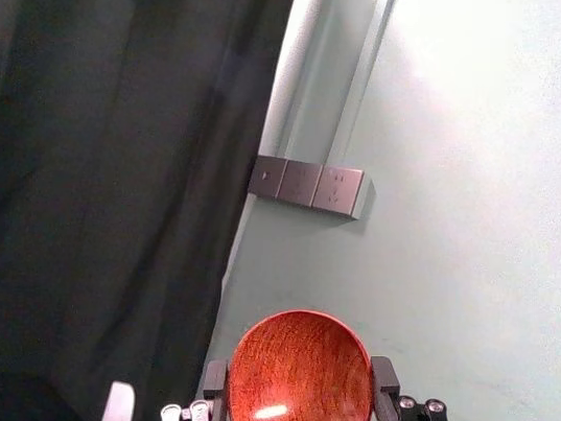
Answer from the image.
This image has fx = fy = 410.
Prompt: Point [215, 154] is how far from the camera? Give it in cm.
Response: Somewhere near 87.0 cm.

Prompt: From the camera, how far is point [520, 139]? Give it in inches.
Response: That's 25.9 in.

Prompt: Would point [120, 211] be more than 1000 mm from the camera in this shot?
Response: no

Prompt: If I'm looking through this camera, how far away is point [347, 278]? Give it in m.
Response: Approximately 0.770 m.

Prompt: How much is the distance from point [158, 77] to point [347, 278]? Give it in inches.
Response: That's roughly 20.6 in.

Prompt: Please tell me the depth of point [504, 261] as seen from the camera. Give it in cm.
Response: Its depth is about 63.4 cm.

